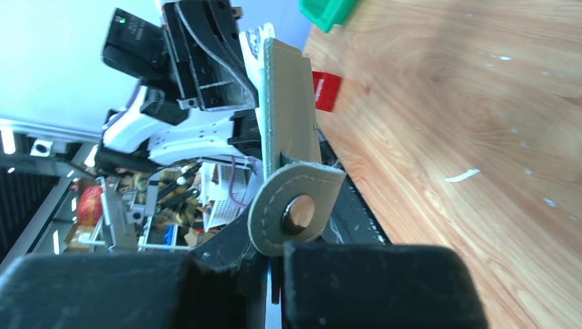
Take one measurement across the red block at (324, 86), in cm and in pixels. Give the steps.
True span ≈ 6.4 cm
Edges: (318, 109), (328, 72)
Apparent span = sqrt((328 - 318)^2 + (109 - 72)^2) = 38 px
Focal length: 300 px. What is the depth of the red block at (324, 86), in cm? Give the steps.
Distance = focal length * true span / apparent span = 300 * 6.4 / 38 = 50.5 cm
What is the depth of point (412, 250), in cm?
3.4
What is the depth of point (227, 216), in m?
1.050
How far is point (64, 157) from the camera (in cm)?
78.7
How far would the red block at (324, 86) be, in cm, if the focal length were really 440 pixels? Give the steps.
Distance = focal length * true span / apparent span = 440 * 6.4 / 38 = 74.1 cm
